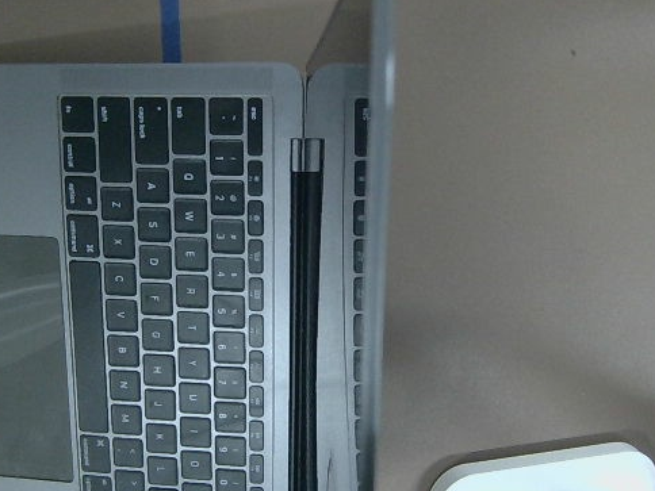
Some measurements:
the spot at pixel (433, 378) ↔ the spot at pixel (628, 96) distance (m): 0.210
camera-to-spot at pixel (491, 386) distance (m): 0.405
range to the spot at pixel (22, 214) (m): 0.320
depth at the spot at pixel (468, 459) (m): 0.409
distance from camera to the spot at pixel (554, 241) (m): 0.398
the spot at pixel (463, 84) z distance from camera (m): 0.369
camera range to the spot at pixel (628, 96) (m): 0.393
